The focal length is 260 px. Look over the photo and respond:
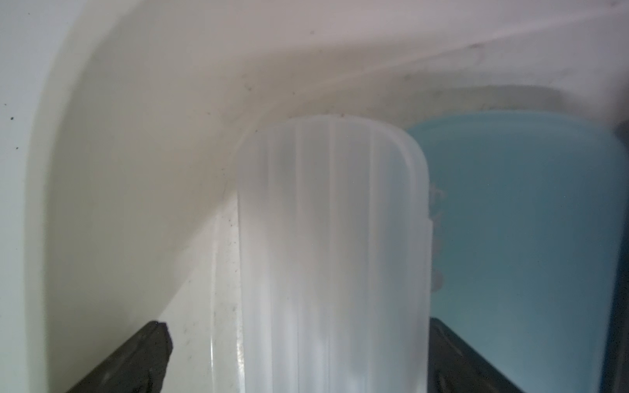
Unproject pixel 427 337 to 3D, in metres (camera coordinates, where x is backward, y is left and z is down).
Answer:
(-0.099, -0.040, 0.047)

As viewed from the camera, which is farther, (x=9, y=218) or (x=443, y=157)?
(x=9, y=218)

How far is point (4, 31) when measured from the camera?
15.2 cm

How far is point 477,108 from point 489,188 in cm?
3.0

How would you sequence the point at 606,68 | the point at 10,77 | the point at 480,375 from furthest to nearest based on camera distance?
the point at 10,77, the point at 606,68, the point at 480,375

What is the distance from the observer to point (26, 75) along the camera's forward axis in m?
0.153

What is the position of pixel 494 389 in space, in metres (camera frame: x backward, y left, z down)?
(-0.068, -0.042, 0.043)

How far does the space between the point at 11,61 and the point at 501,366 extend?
314mm

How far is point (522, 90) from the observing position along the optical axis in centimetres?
10.3

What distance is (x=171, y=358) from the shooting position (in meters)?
0.160

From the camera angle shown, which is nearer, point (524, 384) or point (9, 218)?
point (524, 384)

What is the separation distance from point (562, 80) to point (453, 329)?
0.099 m

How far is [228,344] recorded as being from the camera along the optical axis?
0.150 meters

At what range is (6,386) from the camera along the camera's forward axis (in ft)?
0.661

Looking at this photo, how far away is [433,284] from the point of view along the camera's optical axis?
0.386ft

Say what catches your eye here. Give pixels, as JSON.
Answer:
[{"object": "frosted white pencil case", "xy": [333, 256]}, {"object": "light blue case", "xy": [524, 236]}]

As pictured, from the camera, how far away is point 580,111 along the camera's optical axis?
10.1 cm
